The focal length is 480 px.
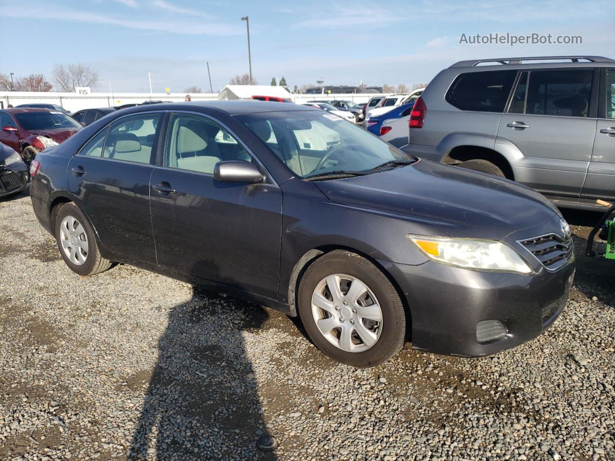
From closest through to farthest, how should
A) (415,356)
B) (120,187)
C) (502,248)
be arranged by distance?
1. (502,248)
2. (415,356)
3. (120,187)

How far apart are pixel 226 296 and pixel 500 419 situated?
2372mm

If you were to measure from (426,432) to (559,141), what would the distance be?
4.21 metres

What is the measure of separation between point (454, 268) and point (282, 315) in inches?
63.5

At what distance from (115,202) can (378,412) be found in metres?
2.74

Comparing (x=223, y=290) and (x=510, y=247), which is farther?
(x=223, y=290)

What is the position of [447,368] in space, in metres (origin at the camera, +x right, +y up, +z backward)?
(0.89, -0.87, -3.01)

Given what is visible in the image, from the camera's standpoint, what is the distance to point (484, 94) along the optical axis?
5848mm

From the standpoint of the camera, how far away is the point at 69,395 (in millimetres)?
2795

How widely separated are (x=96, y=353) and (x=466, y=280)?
2477 mm

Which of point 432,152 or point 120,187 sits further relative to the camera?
point 432,152

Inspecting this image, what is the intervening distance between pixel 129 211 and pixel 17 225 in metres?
3.69

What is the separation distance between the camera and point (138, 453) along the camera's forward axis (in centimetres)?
234

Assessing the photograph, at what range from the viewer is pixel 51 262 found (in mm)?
5070

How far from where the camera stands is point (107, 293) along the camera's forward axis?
13.9 feet

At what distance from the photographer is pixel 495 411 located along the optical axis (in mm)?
2584

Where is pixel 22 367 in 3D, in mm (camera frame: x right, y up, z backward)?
(-1854, -892, -3094)

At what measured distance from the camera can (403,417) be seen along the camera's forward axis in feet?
8.38

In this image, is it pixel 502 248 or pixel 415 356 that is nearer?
pixel 502 248

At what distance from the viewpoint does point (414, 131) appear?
20.2 ft

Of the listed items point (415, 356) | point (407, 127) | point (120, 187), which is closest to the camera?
point (415, 356)

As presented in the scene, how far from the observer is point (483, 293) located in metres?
2.55

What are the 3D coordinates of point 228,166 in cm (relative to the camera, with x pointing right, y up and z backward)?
(-52, 43, -315)
